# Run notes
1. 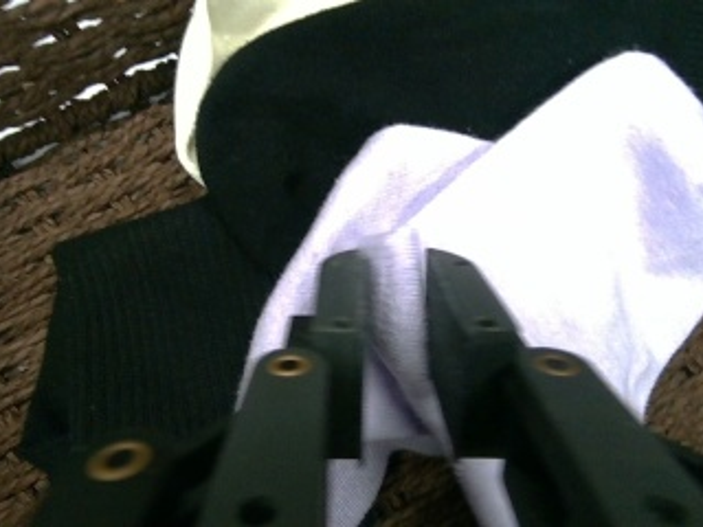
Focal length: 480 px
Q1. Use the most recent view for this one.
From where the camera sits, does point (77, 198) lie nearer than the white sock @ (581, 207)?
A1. No

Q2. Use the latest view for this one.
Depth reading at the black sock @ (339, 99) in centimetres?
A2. Approx. 14.3 cm

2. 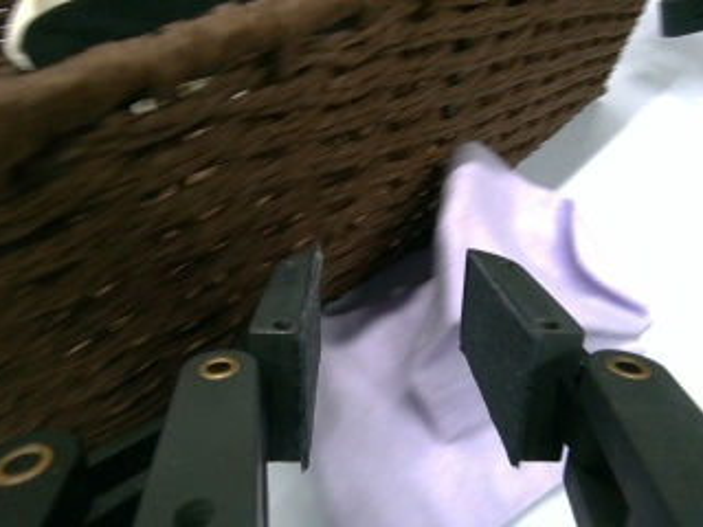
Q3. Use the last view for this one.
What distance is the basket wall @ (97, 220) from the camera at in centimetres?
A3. Approx. 8.8 cm

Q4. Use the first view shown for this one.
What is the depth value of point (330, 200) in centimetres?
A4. Approx. 10.7 cm

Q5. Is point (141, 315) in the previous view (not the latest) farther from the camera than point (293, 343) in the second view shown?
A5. Yes

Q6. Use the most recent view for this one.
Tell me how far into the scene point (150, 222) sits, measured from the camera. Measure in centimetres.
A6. Approx. 9.7 cm

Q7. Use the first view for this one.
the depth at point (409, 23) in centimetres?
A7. Approx. 14.0 cm

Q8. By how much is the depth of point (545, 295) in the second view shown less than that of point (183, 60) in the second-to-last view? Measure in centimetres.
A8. 5.8 cm

